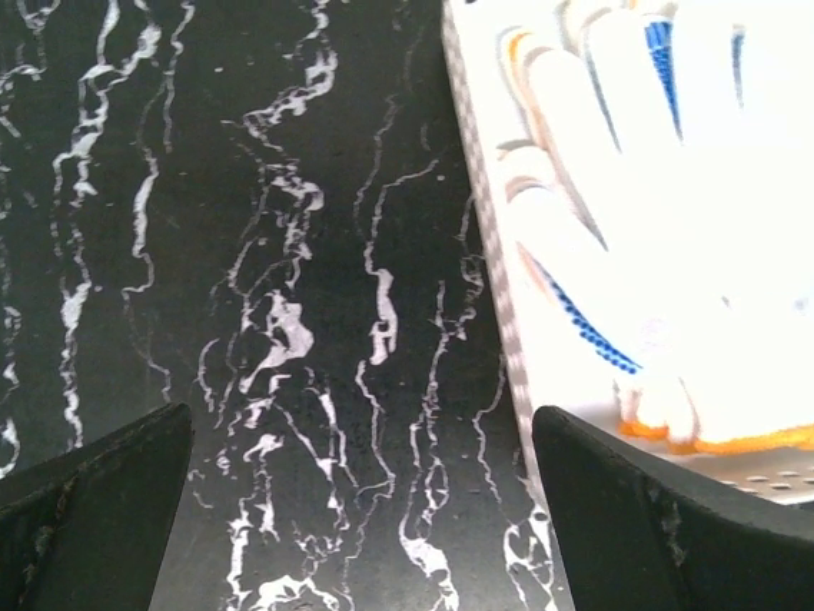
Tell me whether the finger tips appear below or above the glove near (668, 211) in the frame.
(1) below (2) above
1
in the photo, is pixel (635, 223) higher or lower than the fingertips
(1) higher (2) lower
1
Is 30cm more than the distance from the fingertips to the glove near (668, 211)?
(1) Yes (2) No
1
